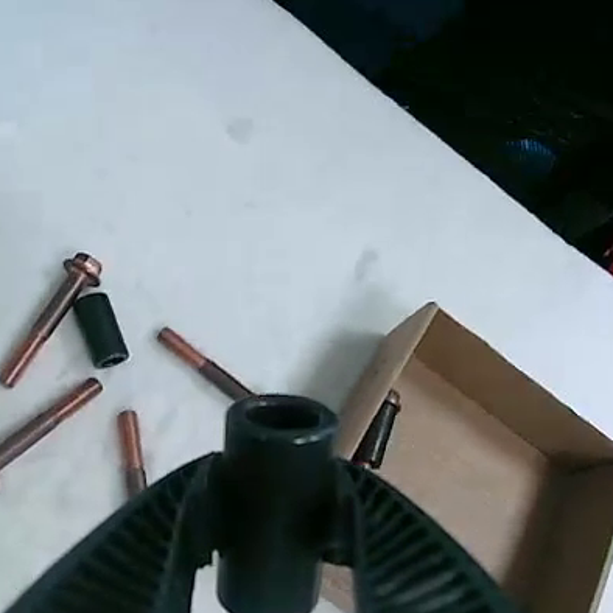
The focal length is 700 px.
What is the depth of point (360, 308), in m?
0.407
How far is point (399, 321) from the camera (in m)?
0.415
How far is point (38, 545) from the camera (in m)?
0.312
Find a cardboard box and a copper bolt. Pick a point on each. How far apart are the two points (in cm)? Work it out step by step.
Cardboard box: pixel (528, 486), depth ≈ 41.2 cm
Copper bolt: pixel (81, 268), depth ≈ 33.8 cm
Gap in the image plane ≈ 26.6 cm
Depth gap = 41.2 − 33.8 = 7.4 cm
Distance = √(gap in the image plane² + depth gap²) = √(26.6² + 7.4²) = 27.6 cm
